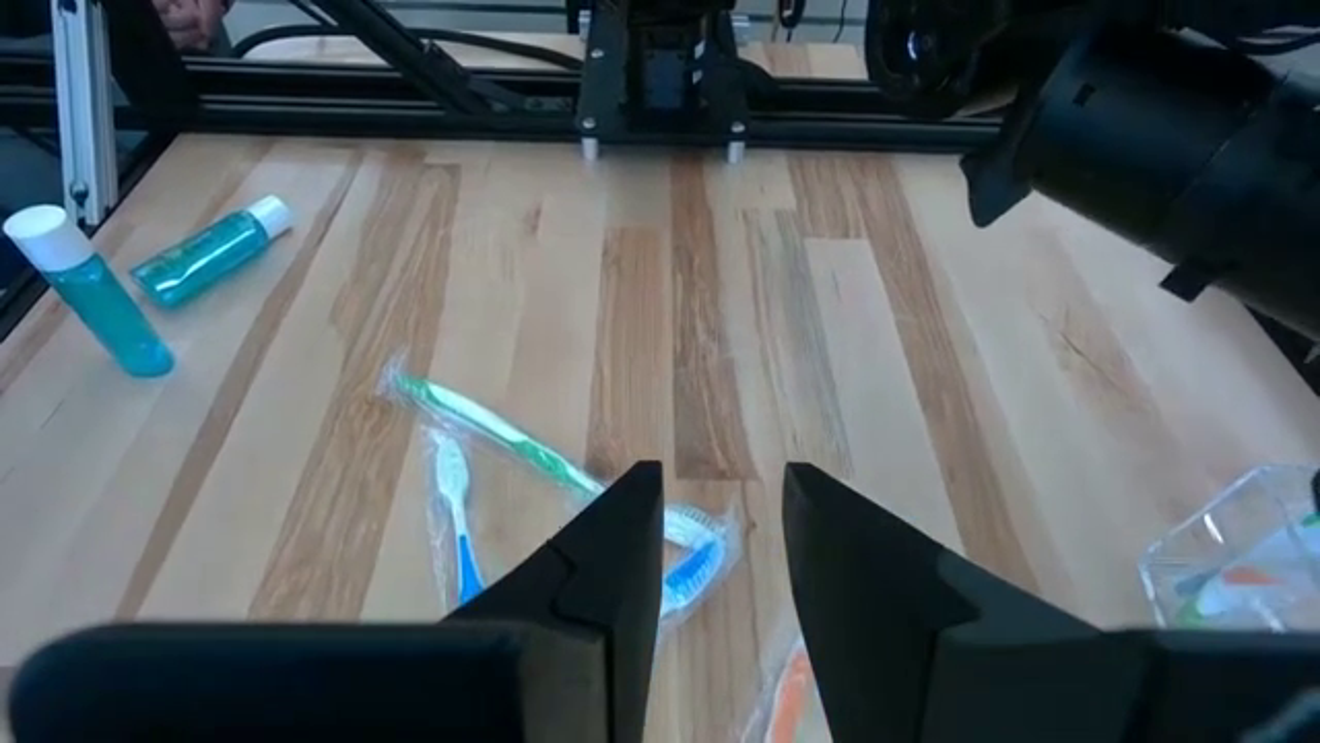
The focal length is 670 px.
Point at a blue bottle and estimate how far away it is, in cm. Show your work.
Position in the image: (93, 300)
Edges: (71, 308), (115, 274)
Apparent size = sqrt((115 - 71)^2 + (308 - 274)^2) = 56 px
Actual size: about 2.5 cm
Depth = focal length * actual size / apparent size = 670 * 2.5 / 56 = 29.9 cm
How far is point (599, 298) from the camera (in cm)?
39.7
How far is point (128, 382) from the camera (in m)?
0.343
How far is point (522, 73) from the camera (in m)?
0.524
